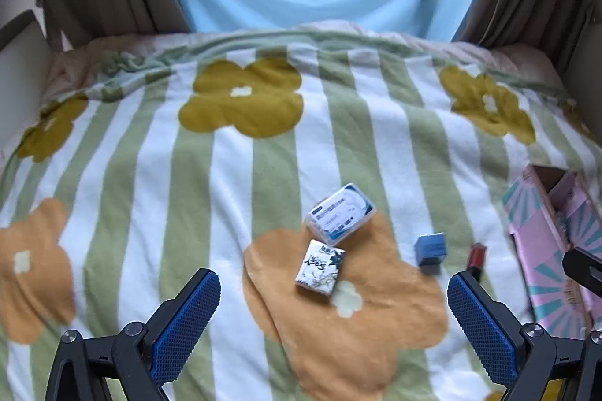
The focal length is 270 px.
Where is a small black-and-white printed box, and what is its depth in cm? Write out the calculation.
Location: (319, 271)
Opposite edges: (312, 291), (329, 246)
Apparent size = √((329 − 312)² + (291 − 246)²) = 48 px
Actual size ≈ 6.3 cm
Depth = focal length × actual size / apparent size = 270 × 6.3 / 48 = 35.4 cm
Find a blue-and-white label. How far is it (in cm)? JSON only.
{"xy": [340, 214], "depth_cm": 36.8}
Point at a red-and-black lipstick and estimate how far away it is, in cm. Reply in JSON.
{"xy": [476, 257], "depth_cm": 36.8}
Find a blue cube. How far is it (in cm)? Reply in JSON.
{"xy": [431, 249], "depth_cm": 35.8}
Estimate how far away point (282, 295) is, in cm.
32.4
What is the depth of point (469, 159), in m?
0.466
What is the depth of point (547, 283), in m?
0.304
